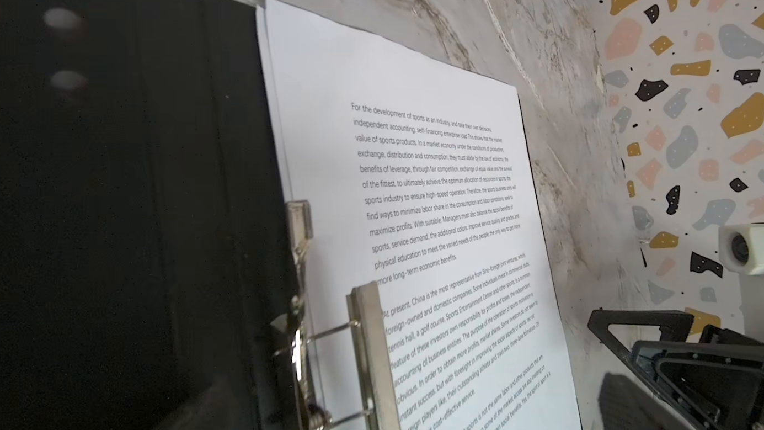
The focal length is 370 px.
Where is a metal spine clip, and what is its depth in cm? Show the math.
Pixel: (309, 420)
Edges: (277, 363), (386, 348)
Size in the image = √((386 - 277)² + (363 - 348)²) = 110 px
True size ≈ 3.4 cm
Depth = focal length · true size / size in the image = 370 · 3.4 / 110 = 11.4 cm
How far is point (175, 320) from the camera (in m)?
0.10
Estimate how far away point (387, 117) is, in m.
0.17
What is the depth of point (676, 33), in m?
0.57
